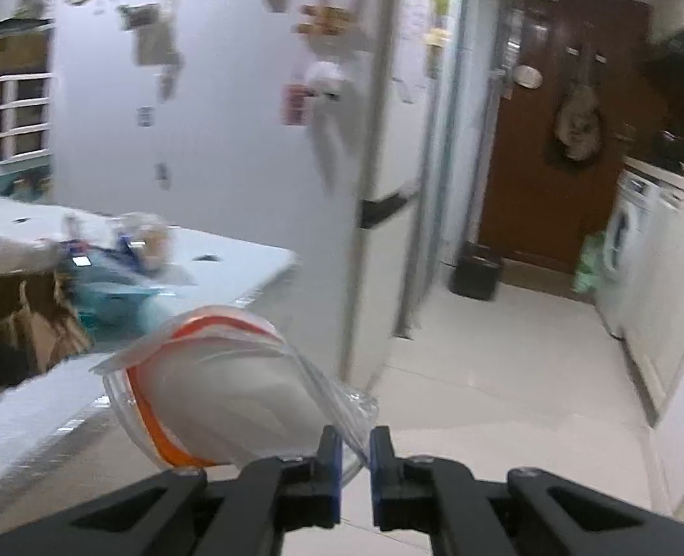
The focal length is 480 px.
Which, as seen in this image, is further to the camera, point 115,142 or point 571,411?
point 571,411

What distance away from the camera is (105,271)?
395 mm

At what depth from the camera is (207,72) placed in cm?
118.7

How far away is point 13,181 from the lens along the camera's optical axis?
1.344 meters

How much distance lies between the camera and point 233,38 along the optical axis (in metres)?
1.132

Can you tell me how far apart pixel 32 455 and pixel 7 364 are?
0.124 m

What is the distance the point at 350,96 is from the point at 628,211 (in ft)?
6.215

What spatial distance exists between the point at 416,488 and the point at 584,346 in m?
2.389

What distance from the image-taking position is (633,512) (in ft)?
0.207

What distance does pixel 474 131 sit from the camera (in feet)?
8.978

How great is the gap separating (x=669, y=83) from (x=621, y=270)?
1383 mm

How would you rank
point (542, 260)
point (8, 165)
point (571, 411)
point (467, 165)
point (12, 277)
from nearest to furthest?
point (12, 277) → point (8, 165) → point (571, 411) → point (467, 165) → point (542, 260)

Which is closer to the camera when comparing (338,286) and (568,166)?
(338,286)

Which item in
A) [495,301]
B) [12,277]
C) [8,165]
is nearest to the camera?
[12,277]

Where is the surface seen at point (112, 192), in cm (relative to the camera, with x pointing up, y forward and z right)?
(28.5, 142.3, -73.7)

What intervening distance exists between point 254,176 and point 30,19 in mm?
1033

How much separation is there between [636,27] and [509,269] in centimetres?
185.6

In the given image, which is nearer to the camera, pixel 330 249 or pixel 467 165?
pixel 330 249

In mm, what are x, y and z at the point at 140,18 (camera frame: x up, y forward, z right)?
(747, 1156, -573)

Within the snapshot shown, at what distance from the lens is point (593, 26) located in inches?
97.55

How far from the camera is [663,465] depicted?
120.8 cm

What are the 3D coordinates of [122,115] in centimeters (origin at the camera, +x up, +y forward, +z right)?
(50.7, 132.4, -67.1)

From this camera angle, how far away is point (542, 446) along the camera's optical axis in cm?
142.5
